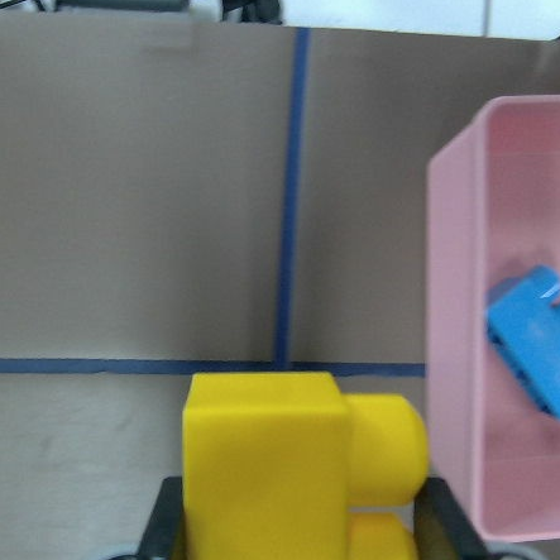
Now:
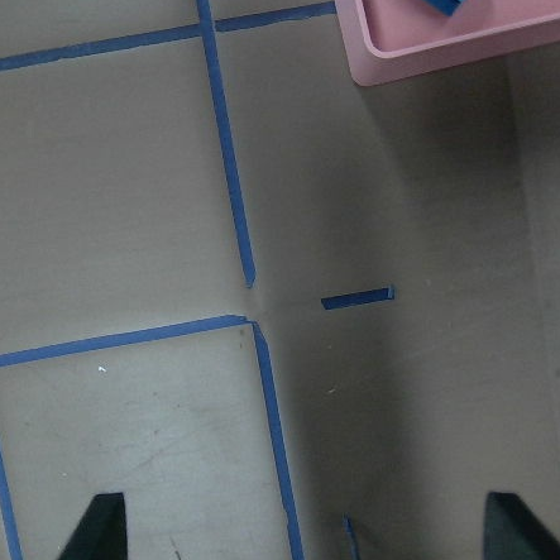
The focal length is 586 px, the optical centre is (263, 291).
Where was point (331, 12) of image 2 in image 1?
[420, 376]
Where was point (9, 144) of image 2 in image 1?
[20, 459]
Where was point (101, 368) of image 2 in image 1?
out of view
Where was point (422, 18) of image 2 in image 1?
[516, 403]
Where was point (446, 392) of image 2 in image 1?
out of view
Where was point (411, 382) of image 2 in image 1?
out of view
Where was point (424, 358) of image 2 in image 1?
out of view
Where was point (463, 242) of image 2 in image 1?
out of view
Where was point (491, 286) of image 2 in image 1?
out of view
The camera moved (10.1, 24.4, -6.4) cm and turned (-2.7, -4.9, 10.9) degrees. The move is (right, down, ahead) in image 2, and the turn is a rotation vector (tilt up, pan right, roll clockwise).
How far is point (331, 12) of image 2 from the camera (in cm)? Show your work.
Same point in image 1: (420, 376)
Lens distortion: small
With the camera's turn undone = (420, 376) rotated by (2.7, 4.9, -10.9) degrees = (485, 313)
Parallax in y = 313 - 12 = 301 px
Pixels from centre = 313 - 291 = 22 px
Depth = (focal length * move down - pixels from centre * move ahead) / parallax = (586 * 24.4 - 22 * (-6.4)) / 301 = (14298.4 - (-140.8)) / 301 = 14439.2 / 301 = 48.0 cm
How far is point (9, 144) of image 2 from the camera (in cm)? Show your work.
Same point in image 1: (20, 459)
Lens distortion: small
With the camera's turn undone = (20, 459) rotated by (2.7, 4.9, -10.9) degrees = (111, 462)
Parallax in y = 462 - 144 = 318 px
Pixels from centre = 462 - 291 = 171 px
Depth = (focal length * move down - pixels from centre * move ahead) / parallax = (586 * 24.4 - 171 * (-6.4)) / 318 = (14298.4 - (-1094.4)) / 318 = 15392.8 / 318 = 48.4 cm
